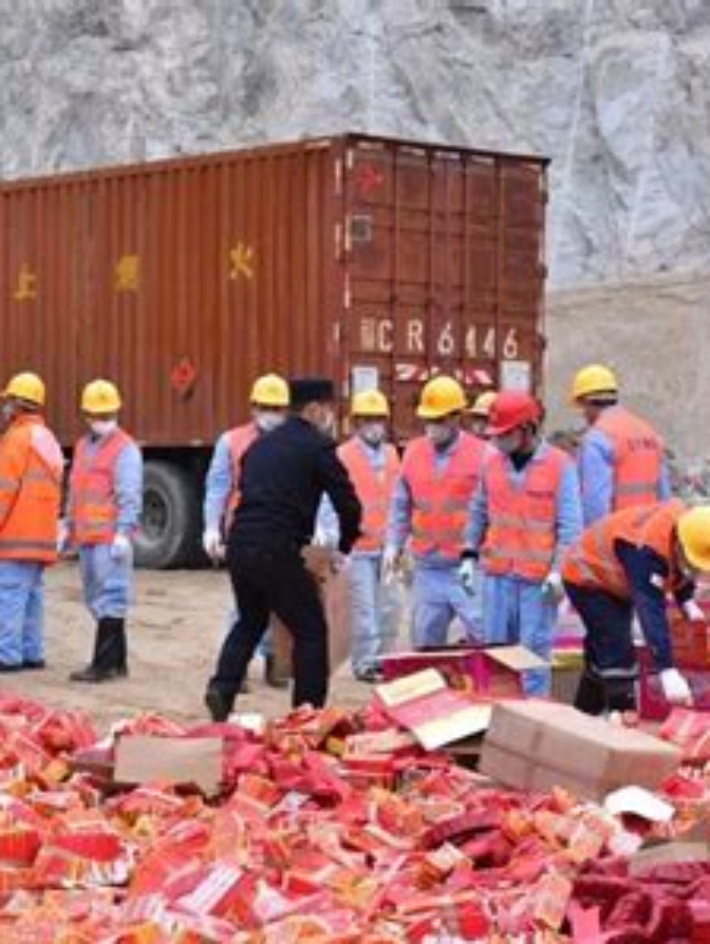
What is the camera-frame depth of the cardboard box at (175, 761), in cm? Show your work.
Edges: (111, 764), (225, 766)
Physical size parallel to the image plane ~ 38.6 cm
Size in the image = sqrt((225 - 111)**2 + (766 - 764)**2) = 114 px
Focal length ~ 2140 px
Depth = focal length * physical size / size in the image = 2140 * 38.6 / 114 = 724.6 cm
